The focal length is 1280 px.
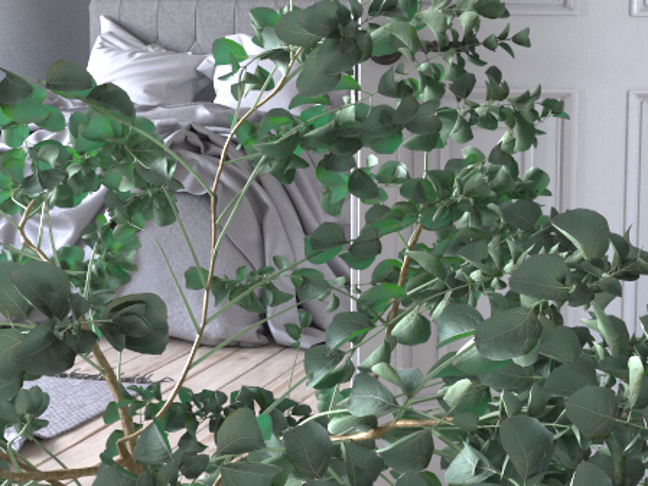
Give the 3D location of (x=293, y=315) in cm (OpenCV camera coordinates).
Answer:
(-10, 25, 448)

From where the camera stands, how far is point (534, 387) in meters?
0.63

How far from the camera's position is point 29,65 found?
307 inches

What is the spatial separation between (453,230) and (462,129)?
0.23m

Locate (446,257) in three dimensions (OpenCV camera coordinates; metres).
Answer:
(0.10, 0.01, 1.03)

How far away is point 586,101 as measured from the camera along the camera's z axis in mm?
2680

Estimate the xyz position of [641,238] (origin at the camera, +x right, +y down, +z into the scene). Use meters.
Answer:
(0.69, -0.01, 2.73)

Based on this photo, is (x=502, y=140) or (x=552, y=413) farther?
(x=502, y=140)

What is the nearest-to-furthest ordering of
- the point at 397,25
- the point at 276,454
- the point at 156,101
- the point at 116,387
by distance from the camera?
the point at 276,454 < the point at 397,25 < the point at 116,387 < the point at 156,101

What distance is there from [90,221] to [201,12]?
115 inches

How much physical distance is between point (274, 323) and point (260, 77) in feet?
10.9

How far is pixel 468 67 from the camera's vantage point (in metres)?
2.68

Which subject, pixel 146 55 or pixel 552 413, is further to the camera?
pixel 146 55

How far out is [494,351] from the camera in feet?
2.09

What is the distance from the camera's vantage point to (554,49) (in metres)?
2.67

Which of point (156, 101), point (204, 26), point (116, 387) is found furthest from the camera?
point (204, 26)

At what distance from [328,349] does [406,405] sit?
0.43 feet

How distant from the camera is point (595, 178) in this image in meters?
2.70

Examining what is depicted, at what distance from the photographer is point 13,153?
3.88ft

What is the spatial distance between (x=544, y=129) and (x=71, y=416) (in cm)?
157

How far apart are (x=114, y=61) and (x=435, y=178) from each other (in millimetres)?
6054

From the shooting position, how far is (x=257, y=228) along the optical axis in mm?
4599

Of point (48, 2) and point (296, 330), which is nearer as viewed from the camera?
point (296, 330)
